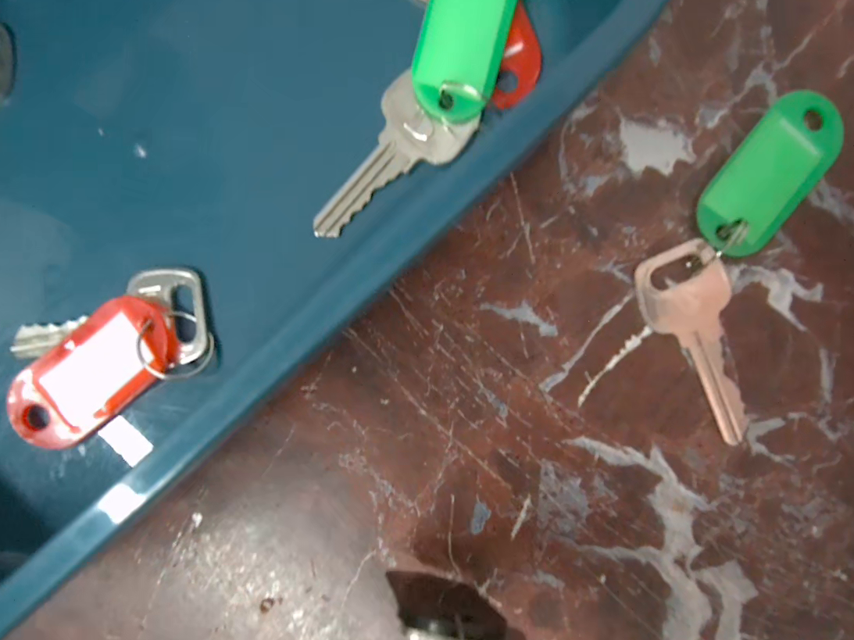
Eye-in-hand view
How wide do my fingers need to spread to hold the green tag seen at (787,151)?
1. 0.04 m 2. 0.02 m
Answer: 2. 0.02 m
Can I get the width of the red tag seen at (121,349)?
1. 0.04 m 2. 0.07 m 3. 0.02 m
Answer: 3. 0.02 m
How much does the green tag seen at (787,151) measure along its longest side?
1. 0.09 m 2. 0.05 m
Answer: 2. 0.05 m
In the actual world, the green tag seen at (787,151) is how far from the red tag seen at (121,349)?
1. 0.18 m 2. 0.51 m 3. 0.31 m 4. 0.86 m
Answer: 1. 0.18 m
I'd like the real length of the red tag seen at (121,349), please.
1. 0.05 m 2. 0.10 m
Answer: 1. 0.05 m
